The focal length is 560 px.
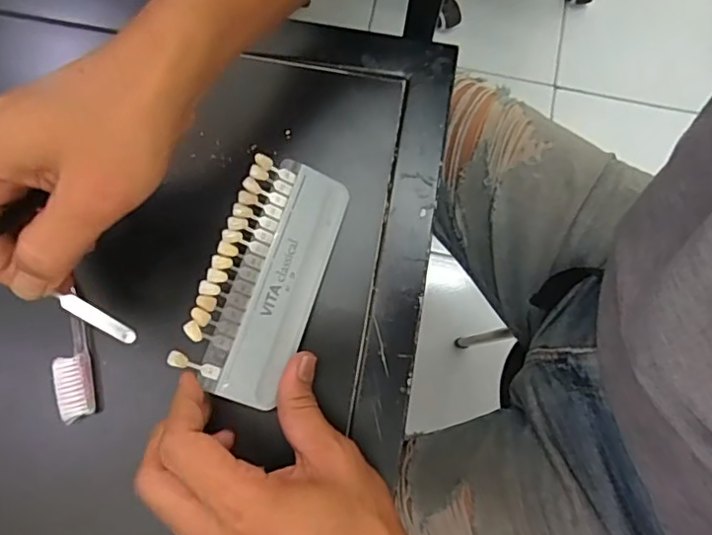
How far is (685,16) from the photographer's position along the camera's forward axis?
1309mm

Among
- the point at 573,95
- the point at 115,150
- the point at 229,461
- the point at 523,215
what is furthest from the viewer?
the point at 573,95

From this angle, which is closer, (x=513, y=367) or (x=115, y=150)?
(x=115, y=150)

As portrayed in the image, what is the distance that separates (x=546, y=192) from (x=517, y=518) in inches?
11.13

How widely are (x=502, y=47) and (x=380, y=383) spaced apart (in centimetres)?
107.4

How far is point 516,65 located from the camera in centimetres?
120.6

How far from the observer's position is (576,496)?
0.436 metres

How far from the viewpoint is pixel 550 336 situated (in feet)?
1.630

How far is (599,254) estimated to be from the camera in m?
0.499

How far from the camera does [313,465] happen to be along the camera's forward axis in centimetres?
28.8

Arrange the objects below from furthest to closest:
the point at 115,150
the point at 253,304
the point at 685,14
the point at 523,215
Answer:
the point at 685,14 > the point at 523,215 > the point at 253,304 > the point at 115,150

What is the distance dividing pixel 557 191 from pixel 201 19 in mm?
379

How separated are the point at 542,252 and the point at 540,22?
2.980ft

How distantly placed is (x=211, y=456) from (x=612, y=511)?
0.318 metres

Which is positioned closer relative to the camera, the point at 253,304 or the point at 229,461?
the point at 229,461

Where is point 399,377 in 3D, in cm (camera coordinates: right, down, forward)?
(2.7, 6.7, 34.3)

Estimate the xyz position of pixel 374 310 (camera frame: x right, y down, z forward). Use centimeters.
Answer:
(1.1, 2.7, 35.1)

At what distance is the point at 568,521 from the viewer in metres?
0.432

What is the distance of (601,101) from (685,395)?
100.0cm

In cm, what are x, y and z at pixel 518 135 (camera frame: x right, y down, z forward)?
(15.8, -12.9, 54.5)

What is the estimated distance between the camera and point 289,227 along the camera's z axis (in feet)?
1.123

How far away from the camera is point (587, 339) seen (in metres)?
0.462
